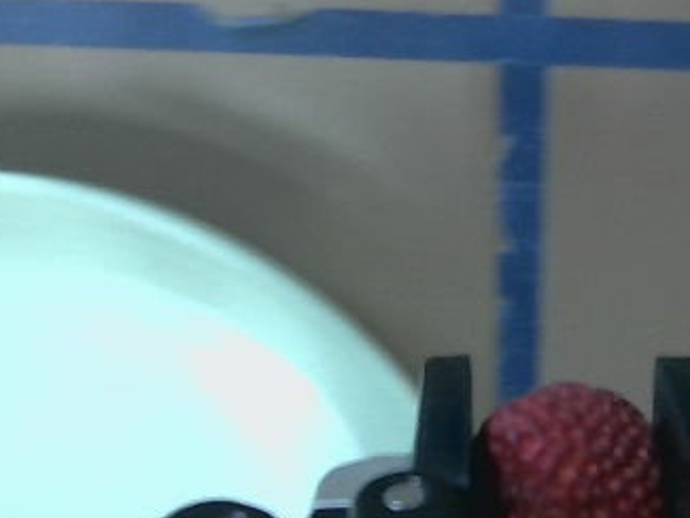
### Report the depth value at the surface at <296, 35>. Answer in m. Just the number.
0.195

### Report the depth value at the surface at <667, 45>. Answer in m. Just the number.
0.181

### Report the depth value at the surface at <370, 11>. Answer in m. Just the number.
0.190

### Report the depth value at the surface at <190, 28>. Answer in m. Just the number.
0.199

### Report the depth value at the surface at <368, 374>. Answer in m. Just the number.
0.199

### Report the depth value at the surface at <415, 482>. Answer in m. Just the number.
0.117

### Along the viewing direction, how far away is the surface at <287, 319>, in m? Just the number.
0.200

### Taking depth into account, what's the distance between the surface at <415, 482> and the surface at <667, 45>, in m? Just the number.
0.106

